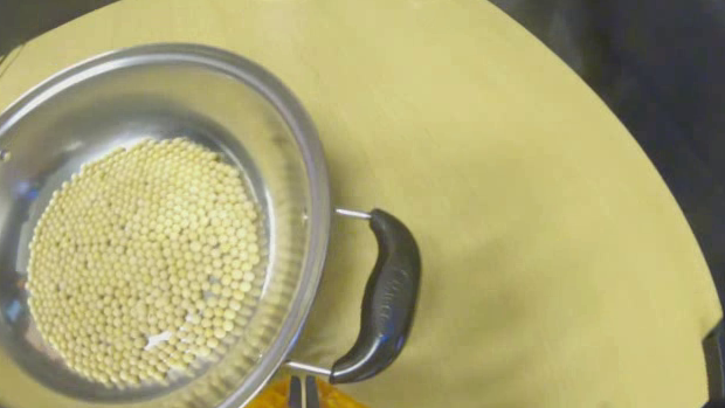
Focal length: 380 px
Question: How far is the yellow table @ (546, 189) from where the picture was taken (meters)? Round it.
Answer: In camera coordinates, the yellow table @ (546, 189) has a depth of 0.26 m.

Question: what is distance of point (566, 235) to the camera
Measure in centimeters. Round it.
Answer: Relative to the camera, point (566, 235) sits at a depth of 24 cm.

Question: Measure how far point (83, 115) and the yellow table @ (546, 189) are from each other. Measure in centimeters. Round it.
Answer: The vector from point (83, 115) to the yellow table @ (546, 189) has a length of 36 cm.

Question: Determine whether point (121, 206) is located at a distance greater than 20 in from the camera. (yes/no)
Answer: No.

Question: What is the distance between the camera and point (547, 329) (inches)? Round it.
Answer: The z-distance from the camera to point (547, 329) is 8 in.

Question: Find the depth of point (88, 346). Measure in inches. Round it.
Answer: The z-distance from the camera to point (88, 346) is 7 in.

